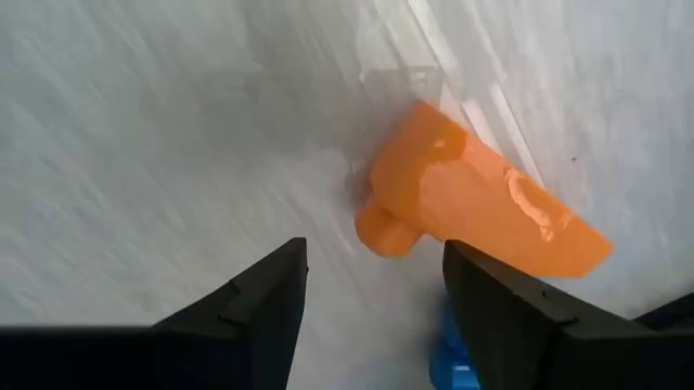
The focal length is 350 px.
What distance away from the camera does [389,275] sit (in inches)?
7.10

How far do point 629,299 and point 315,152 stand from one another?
20.5 centimetres

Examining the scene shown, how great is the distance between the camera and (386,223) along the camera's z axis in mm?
133

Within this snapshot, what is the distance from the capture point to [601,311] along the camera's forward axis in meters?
0.061

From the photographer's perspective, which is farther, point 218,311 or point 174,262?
point 174,262

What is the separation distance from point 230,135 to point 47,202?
85mm

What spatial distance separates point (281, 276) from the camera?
0.075 meters

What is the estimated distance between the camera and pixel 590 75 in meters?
0.144

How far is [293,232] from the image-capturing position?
0.538ft

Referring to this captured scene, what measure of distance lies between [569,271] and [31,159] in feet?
0.745

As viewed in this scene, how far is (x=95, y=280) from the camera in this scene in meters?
0.166

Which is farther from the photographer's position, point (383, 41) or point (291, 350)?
point (383, 41)

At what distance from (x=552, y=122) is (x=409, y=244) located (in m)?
0.084

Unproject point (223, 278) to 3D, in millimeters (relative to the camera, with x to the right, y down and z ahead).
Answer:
(-60, 41, 172)

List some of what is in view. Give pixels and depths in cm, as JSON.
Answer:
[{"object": "single orange block", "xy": [465, 211], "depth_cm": 13.0}]

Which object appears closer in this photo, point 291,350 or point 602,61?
point 291,350

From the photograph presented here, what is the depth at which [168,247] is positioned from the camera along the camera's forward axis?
162 mm

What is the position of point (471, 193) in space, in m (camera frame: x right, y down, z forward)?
(0.046, -0.001, 0.127)
